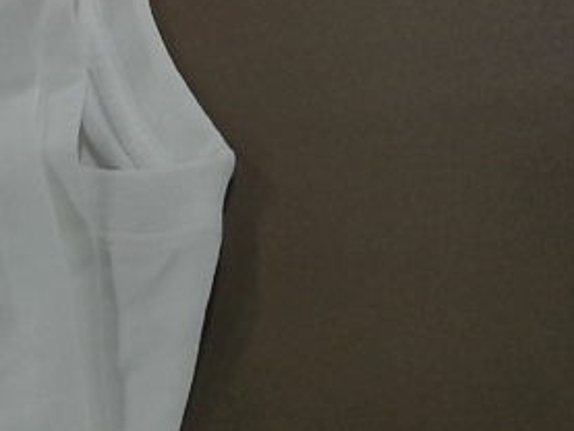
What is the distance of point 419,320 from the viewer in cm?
27.6

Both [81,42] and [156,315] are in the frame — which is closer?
[156,315]

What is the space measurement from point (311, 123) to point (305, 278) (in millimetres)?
52

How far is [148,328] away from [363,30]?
0.12 m

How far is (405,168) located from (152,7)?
107 millimetres

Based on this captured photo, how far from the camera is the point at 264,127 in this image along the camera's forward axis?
0.31 meters

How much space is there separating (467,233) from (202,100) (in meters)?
0.10

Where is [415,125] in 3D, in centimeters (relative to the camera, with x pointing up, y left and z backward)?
(2.8, -4.0, -29.8)

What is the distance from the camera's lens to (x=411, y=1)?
12.38 inches

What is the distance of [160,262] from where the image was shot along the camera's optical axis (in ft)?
0.95

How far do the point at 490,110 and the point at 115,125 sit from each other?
0.12 meters

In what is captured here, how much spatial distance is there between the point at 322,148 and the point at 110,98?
0.07 meters

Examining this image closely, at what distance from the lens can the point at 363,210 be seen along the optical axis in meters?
0.29

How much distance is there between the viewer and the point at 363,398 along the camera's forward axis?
0.886 feet

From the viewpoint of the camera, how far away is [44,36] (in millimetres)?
320

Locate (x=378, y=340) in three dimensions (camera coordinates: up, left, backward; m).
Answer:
(-0.036, -0.026, -0.275)

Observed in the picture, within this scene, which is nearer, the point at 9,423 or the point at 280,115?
the point at 9,423

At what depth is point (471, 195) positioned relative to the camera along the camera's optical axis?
28.7 centimetres

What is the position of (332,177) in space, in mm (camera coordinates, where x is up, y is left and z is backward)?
(12, -14, -296)

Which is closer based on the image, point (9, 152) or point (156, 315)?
point (156, 315)

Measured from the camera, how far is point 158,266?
0.29m
